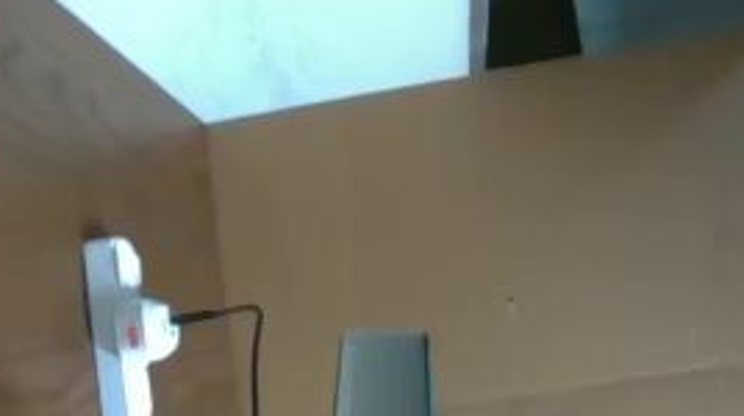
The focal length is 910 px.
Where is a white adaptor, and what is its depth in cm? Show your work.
Position in the image: (126, 317)
Edge pixels: (95, 366), (166, 357)
Span in the image = √((166 − 95)² + (366 − 357)²) = 72 px
Real span ≈ 5.9 cm
Depth = focal length × real span / span in the image = 910 × 5.9 / 72 = 74.6 cm
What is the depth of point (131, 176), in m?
0.901
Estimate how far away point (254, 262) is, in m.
1.179
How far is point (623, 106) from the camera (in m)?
1.110
